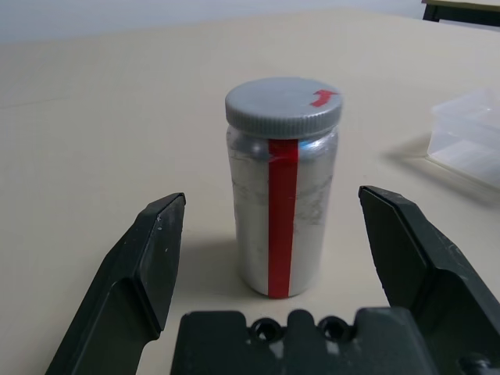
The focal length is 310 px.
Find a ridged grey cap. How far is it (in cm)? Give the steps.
Position in the image: (309, 115)
Opposite edges: (226, 108), (341, 108)
Apparent size = 341 - 226 = 115 px
Actual size ~ 4.7 cm
Depth = focal length * actual size / apparent size = 310 * 4.7 / 115 = 12.7 cm
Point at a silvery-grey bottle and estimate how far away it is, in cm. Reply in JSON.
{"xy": [283, 117], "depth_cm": 11.7}
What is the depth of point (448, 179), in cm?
28.5
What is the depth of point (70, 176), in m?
0.311
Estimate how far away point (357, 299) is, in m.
0.192
